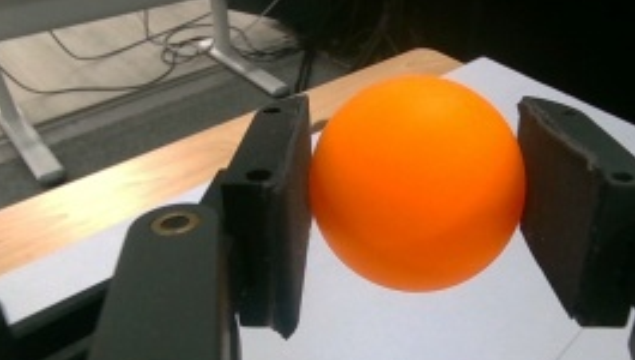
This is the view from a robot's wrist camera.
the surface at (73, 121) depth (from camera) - 179 centimeters
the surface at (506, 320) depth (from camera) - 34 centimeters
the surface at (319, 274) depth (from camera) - 38 centimeters
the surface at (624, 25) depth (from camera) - 113 centimeters
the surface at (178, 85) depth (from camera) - 199 centimeters
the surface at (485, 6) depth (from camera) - 146 centimeters
